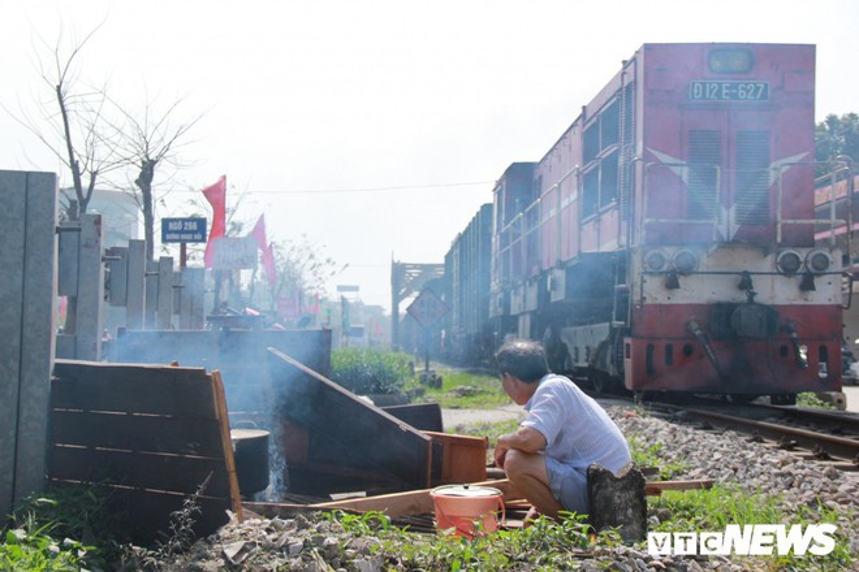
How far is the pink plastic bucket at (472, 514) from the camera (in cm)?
416.8
